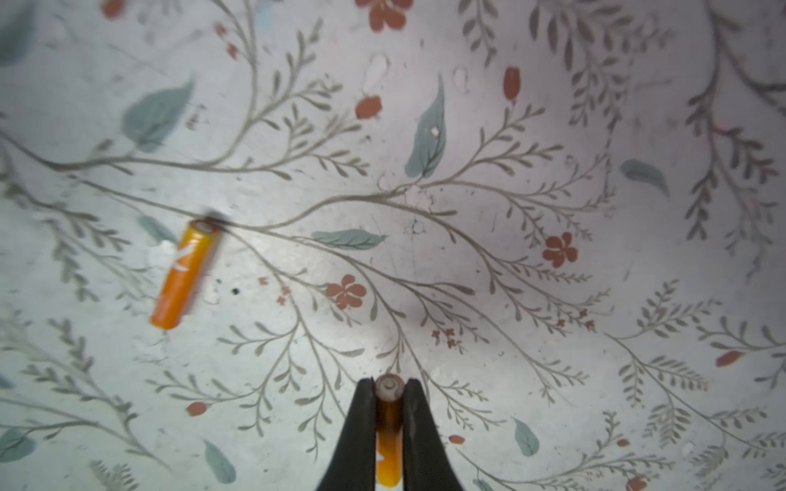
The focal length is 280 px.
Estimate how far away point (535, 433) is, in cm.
13.8
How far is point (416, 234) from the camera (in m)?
0.108
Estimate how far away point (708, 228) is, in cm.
11.0
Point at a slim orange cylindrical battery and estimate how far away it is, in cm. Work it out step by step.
Position in the image: (203, 232)
Edges: (159, 327), (208, 220)
Apparent size = sqrt((208 - 159)**2 + (327 - 220)**2) = 118 px
Real size ~ 4.3 cm
Depth = focal length * real size / apparent size = 280 * 4.3 / 118 = 10.2 cm
